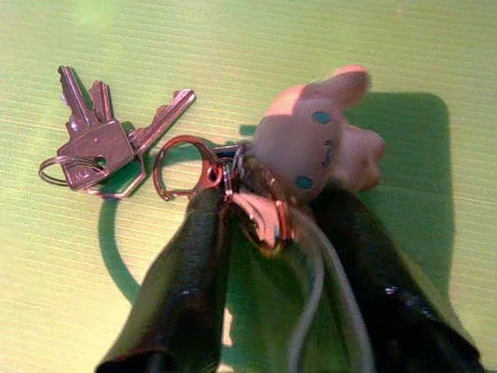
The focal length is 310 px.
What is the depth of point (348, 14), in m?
0.13
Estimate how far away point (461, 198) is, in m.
0.10
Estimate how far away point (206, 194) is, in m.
0.09
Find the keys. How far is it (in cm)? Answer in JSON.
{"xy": [92, 140], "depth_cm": 11.2}
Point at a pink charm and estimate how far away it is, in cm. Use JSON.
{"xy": [310, 151], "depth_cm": 8.6}
